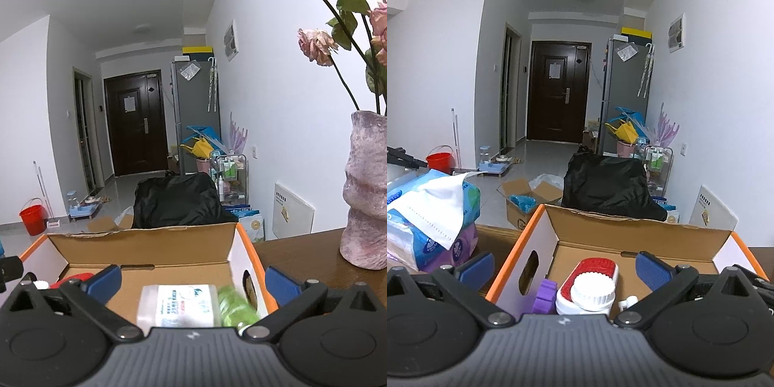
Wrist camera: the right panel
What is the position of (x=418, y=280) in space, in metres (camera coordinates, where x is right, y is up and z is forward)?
(-0.069, -0.037, 0.072)

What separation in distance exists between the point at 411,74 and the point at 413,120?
626mm

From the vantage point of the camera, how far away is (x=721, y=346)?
0.039 m

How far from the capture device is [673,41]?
1.574 metres

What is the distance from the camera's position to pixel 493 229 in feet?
1.235

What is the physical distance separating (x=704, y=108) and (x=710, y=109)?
83 millimetres

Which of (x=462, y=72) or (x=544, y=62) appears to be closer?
(x=462, y=72)

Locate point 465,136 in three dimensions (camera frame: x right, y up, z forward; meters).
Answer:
(-1.315, 0.665, 2.268)

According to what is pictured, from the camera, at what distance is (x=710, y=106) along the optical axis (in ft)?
3.785

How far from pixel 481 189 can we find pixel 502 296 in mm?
2196

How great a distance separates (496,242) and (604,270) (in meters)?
0.190

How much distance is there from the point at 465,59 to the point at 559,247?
99.29 inches

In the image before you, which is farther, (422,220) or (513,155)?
(513,155)

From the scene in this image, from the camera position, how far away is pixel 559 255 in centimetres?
33.3

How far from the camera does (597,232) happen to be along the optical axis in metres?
0.345

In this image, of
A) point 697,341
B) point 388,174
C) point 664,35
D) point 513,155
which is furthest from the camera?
point 513,155

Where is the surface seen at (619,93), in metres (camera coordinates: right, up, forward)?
(0.493, 1.220, 2.520)

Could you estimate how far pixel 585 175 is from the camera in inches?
51.85

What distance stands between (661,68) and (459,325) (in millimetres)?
2576

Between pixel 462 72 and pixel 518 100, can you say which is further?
pixel 518 100

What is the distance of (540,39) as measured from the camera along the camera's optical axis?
141.10 inches

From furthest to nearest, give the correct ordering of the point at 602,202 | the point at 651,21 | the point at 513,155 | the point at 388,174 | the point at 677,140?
the point at 513,155, the point at 651,21, the point at 677,140, the point at 602,202, the point at 388,174

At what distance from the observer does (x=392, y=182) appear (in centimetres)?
22.6
